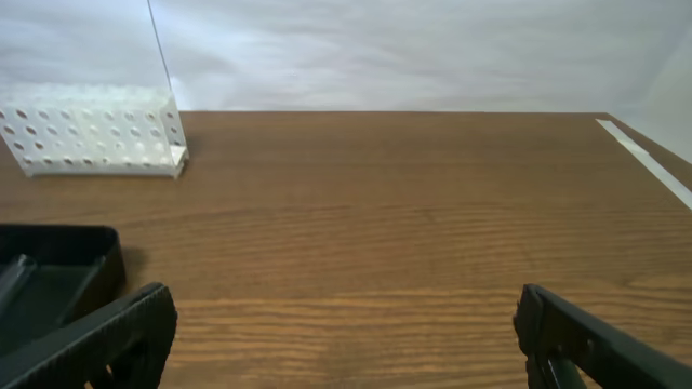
How far is the tray at x=54, y=269 in front of your fingers, counting only the direction they point? -> 16.4 cm
In the direction the fingers point, how far is the rack at x=93, y=132 ahead of the jaws? -> 30.7 cm
How much left-right adjustment before the fingers are lined up with the tray at x=54, y=269? -> left: 25.8 cm
Should the end effector go left or right so it's aligned with the rack at x=93, y=132? -> left
